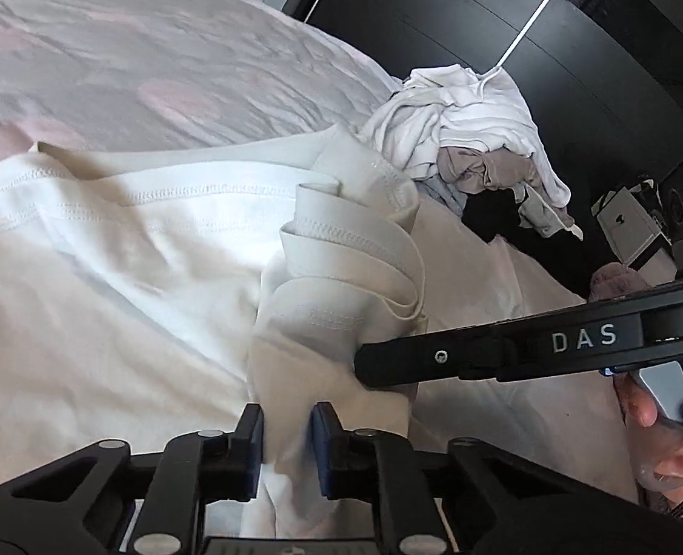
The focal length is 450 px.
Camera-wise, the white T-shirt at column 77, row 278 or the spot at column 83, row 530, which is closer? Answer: The spot at column 83, row 530.
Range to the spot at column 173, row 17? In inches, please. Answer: Approx. 19.3 in.
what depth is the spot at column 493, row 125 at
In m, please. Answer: Approx. 0.516 m.
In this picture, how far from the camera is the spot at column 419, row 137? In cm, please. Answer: Approx. 45.8 cm.
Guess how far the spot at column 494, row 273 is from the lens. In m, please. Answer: Approx. 0.441 m.
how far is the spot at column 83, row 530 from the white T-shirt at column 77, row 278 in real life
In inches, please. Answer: Approx. 5.6 in.
